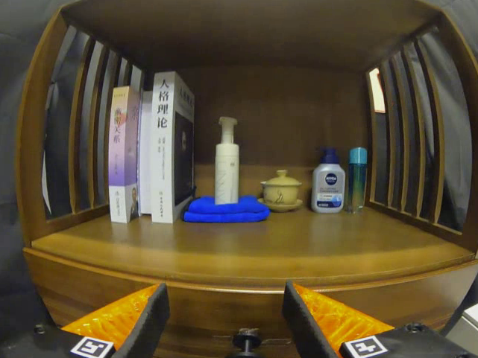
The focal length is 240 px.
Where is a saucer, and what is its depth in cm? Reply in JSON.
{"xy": [285, 206], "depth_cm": 43.6}
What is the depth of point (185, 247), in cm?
26.3
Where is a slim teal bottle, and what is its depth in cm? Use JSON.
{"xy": [359, 152], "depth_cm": 41.5}
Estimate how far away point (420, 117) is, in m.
0.285
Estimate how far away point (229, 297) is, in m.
0.183
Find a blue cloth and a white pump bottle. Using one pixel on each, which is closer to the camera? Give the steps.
Blue cloth: at (242, 212), depth ≈ 37.7 cm
White pump bottle: at (226, 149), depth ≈ 42.5 cm
Depths: 37.7 < 42.5
Closer to the camera: blue cloth
